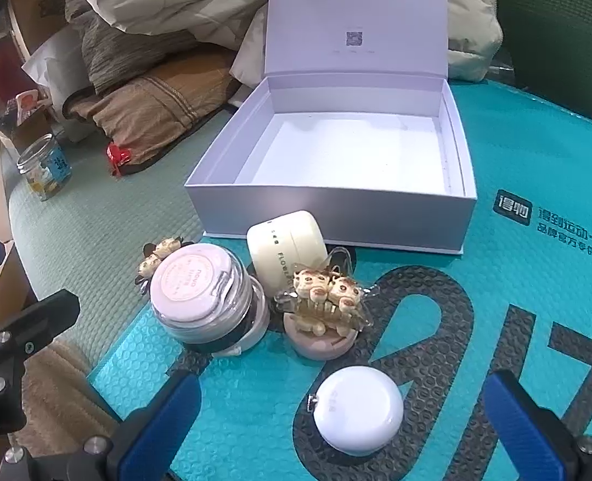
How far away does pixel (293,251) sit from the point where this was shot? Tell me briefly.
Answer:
Measured from the camera, pixel (293,251) is 8.2 inches away.
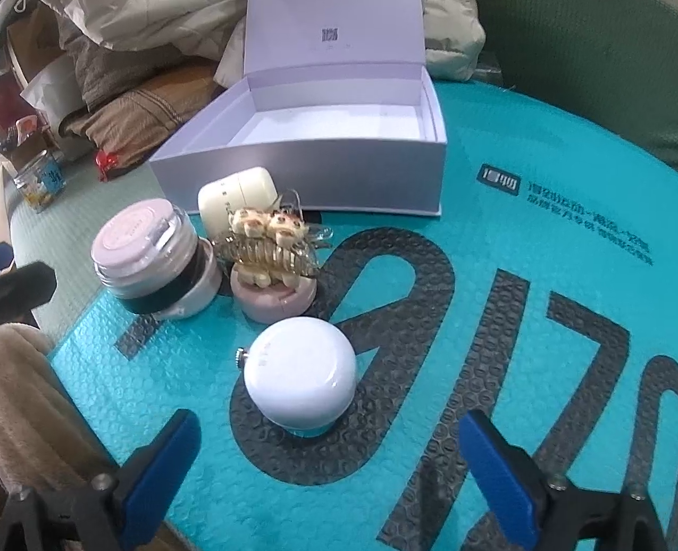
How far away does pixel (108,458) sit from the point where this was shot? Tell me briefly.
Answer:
Measured from the camera, pixel (108,458) is 5.2 inches away.
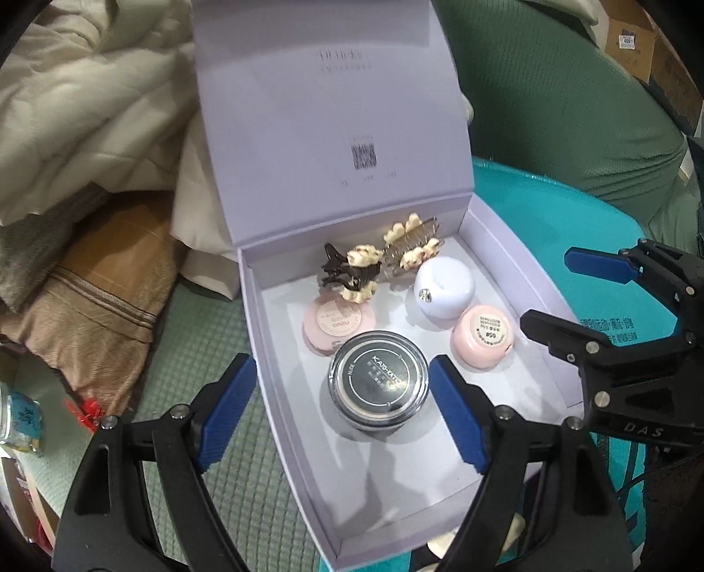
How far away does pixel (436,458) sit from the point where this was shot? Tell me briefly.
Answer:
Measured from the camera, pixel (436,458) is 5.9 inches away.
